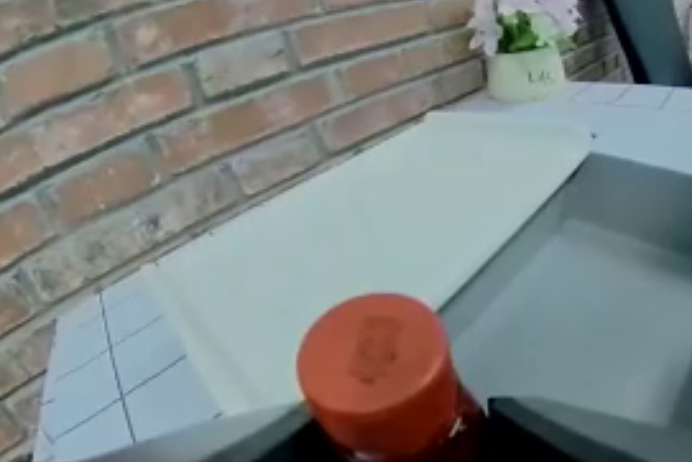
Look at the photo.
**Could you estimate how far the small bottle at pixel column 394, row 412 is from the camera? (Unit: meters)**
around 0.060 meters

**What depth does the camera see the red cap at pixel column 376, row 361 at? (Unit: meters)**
around 0.067 meters

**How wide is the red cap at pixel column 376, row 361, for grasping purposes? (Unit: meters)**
around 0.026 meters

